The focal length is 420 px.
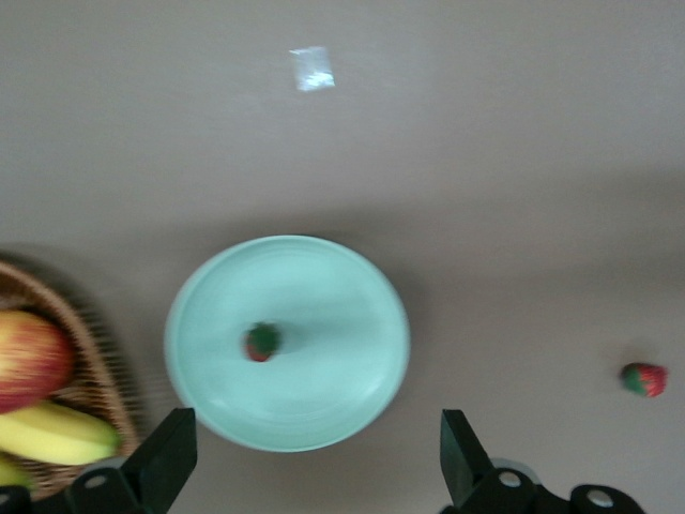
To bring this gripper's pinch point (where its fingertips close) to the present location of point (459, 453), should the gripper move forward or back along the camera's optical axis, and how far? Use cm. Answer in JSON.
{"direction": "back", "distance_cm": 4.2}

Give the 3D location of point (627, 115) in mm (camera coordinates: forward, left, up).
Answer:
(345, -236, 123)

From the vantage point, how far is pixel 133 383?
0.368 m

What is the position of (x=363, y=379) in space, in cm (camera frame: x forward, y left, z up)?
(37.5, -1.6, -10.7)

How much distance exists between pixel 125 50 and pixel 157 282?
0.178 metres

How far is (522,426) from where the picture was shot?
1.362 feet

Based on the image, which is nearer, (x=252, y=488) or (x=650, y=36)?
(x=650, y=36)

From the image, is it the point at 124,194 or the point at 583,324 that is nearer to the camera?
the point at 124,194

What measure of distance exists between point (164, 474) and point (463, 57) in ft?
1.096

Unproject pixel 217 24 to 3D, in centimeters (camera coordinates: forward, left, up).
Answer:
(30.3, 9.4, 17.5)

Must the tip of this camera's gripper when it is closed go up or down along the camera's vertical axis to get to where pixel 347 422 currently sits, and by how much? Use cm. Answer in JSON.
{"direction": "down", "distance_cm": 8.4}

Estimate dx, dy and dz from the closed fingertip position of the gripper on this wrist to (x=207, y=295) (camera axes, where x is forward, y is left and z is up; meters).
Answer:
(0.177, 0.104, 0.035)

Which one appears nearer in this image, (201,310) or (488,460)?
(488,460)

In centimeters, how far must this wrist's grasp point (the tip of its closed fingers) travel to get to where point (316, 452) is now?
27.0

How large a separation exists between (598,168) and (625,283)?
11.3 cm

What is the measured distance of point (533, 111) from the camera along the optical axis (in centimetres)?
33.8

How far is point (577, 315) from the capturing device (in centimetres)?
38.9

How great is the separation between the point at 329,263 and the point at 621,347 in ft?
0.983

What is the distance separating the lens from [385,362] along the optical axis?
366 mm

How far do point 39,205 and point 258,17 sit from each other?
22.4cm

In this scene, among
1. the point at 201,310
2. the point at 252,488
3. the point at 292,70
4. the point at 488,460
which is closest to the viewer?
the point at 488,460

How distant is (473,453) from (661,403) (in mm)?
429

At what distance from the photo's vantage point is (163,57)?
0.306m

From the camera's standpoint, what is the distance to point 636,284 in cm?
38.6

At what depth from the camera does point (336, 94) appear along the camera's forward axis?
32.3cm

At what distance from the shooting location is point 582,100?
33.8 centimetres

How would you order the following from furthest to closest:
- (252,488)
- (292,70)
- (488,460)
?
(252,488) > (292,70) > (488,460)
